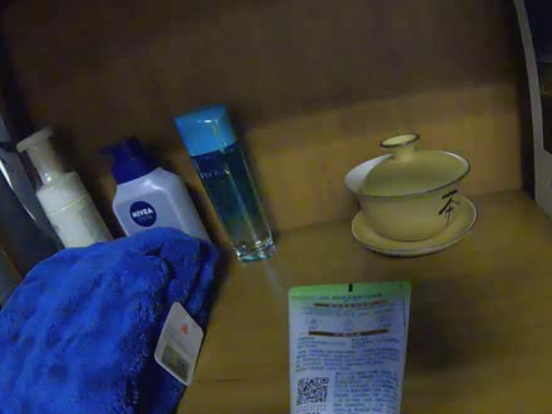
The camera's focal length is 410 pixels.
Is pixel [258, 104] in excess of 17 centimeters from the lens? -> Yes.
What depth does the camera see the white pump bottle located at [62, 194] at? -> Approx. 38.0 centimeters.
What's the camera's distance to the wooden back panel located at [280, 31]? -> Approx. 32.9 centimeters.
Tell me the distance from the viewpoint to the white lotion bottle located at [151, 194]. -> Approx. 37.1 centimeters.
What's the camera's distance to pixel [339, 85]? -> Approx. 34.3 centimeters.
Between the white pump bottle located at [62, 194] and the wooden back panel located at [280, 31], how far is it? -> Approx. 26.5 centimeters.
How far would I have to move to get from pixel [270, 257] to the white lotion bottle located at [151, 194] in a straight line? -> Approx. 13.2 centimeters.
